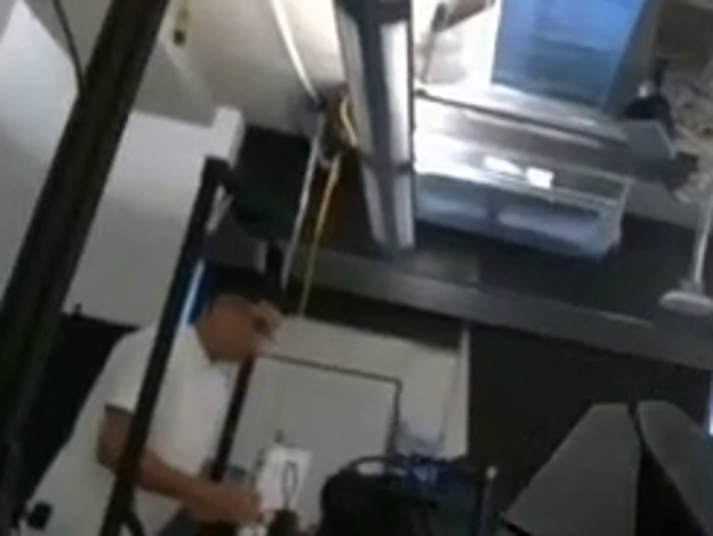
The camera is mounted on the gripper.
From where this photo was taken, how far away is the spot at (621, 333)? 472 centimeters
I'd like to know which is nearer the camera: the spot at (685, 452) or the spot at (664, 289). the spot at (685, 452)
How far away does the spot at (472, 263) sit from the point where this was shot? 487 centimeters
